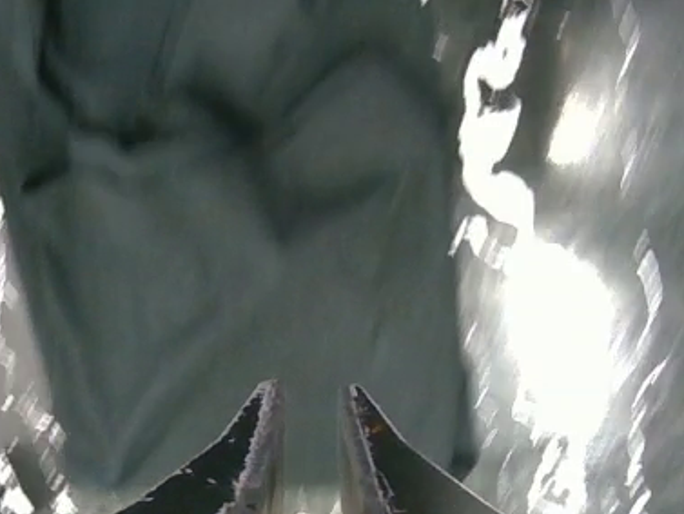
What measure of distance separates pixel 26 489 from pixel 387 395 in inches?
10.14

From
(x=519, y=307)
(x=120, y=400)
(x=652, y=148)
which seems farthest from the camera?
(x=120, y=400)

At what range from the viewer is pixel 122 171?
1.074 feet

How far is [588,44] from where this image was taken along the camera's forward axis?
0.29 m

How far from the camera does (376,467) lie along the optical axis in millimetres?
97

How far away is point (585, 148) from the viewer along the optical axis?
30.3 cm

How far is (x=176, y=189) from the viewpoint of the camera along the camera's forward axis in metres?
0.32

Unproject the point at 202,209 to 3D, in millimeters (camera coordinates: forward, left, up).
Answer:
(319, 63, 21)

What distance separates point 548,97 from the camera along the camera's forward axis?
30.1 centimetres

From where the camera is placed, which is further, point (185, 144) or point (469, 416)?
point (469, 416)

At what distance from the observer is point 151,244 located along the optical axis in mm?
333

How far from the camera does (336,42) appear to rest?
0.980ft

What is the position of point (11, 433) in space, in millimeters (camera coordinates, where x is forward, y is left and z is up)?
(424, 204, -108)

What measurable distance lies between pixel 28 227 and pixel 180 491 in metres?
0.31

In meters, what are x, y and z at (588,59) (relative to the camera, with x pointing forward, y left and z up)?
(0.294, -0.099, 0.079)

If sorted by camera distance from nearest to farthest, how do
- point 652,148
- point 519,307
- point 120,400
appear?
point 652,148 < point 519,307 < point 120,400

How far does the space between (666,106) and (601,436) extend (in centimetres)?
15.2

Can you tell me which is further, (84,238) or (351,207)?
(84,238)

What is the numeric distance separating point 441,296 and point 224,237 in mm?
102

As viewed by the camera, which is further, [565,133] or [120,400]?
[120,400]

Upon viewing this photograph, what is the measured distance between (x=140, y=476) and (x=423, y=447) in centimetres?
15.8

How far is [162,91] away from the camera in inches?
12.33

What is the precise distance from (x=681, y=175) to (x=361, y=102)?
0.13m
